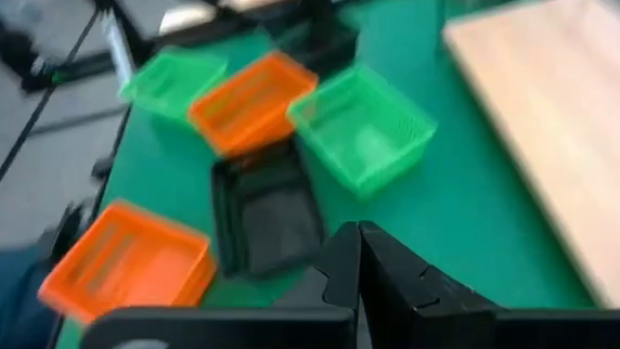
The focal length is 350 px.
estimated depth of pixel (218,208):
37.5 centimetres.
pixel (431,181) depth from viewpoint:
38.8 centimetres.
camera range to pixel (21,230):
167.0 centimetres.
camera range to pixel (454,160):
39.6 centimetres.
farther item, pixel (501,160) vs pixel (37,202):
Pixel (37,202).
